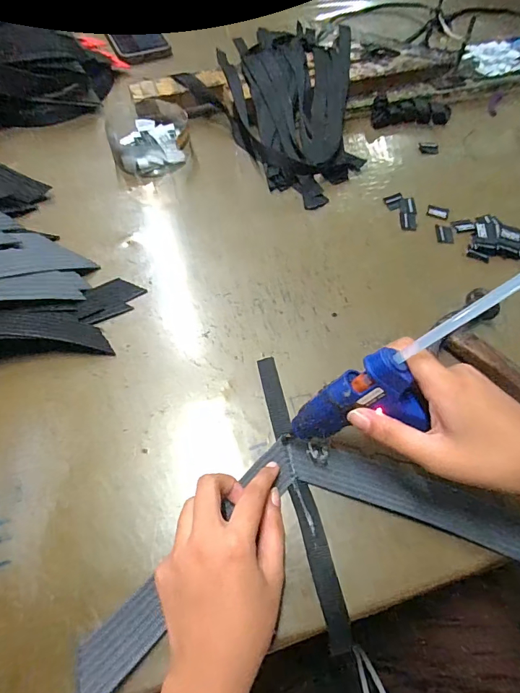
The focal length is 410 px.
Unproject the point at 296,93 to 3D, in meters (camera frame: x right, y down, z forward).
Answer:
(0.046, -0.322, 0.522)

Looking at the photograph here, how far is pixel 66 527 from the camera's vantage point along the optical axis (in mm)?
311

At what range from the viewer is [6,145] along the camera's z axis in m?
0.501

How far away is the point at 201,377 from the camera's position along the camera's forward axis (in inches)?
14.71

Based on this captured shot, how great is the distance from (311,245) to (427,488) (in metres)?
0.269

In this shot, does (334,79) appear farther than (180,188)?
Yes

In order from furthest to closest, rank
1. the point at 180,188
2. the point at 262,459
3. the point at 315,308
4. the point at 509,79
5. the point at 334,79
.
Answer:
the point at 509,79 → the point at 334,79 → the point at 180,188 → the point at 315,308 → the point at 262,459

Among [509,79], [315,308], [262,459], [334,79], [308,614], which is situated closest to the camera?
[308,614]

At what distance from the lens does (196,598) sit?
0.828ft

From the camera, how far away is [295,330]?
0.404 metres

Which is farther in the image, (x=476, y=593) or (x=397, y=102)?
(x=397, y=102)

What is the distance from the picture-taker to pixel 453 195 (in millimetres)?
504

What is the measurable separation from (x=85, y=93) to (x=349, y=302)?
46.2 centimetres

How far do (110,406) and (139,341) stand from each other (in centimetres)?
6.9

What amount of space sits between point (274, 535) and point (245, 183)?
1.292 ft

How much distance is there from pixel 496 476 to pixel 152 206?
427mm

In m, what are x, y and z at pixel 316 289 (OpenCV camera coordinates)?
(0.059, -0.059, 0.428)

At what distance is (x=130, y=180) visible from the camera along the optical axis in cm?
49.8

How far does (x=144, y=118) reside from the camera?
54.1 centimetres

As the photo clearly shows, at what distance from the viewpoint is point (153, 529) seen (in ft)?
1.027

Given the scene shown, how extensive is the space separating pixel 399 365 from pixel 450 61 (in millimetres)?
546

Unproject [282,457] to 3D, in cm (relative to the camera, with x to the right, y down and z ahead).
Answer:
(1.8, 9.1, 33.9)

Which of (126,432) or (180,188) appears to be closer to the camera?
(126,432)
